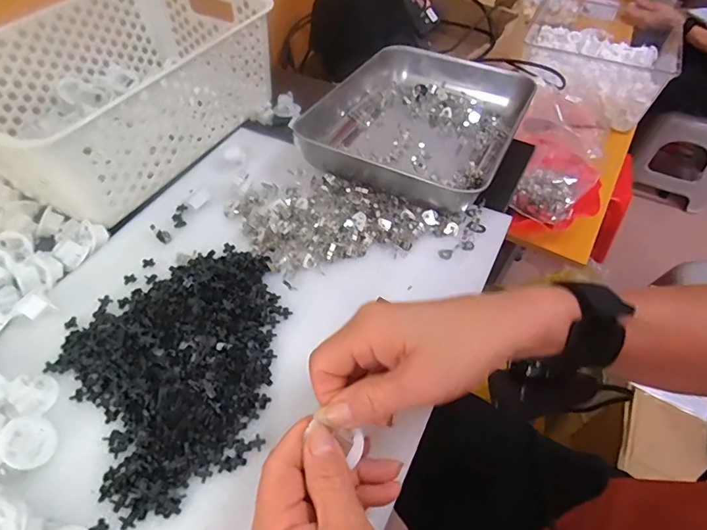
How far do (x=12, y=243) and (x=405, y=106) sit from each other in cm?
43.8

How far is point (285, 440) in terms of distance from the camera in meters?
0.24

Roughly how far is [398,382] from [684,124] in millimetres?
1595

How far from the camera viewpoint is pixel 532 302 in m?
0.25

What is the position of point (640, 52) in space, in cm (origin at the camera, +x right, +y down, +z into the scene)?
(66.2, -48.9, 100.8)

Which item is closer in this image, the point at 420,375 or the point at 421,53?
the point at 420,375

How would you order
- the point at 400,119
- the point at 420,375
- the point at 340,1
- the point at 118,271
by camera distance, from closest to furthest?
the point at 420,375 < the point at 118,271 < the point at 400,119 < the point at 340,1

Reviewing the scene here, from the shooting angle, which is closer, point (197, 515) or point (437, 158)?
point (197, 515)

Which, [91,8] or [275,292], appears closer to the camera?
[275,292]

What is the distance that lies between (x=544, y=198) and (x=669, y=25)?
859mm

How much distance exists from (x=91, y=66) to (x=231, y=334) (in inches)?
16.28

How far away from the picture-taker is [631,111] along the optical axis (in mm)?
900

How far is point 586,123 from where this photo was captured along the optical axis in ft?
3.03

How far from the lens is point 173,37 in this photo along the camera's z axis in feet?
1.95

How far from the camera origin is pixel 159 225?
41.3cm

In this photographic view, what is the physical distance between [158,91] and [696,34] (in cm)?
143.4

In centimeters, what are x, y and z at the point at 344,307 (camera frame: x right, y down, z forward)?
(-0.7, 3.4, 35.8)

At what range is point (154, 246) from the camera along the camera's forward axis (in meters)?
0.40

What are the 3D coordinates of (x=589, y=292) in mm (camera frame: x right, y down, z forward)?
(136, 16, 252)

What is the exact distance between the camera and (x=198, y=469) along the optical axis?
0.28 meters

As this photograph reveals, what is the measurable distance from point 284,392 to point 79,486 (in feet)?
0.44

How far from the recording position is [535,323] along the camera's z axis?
244 mm

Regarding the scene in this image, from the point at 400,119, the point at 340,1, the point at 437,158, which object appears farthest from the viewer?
the point at 340,1
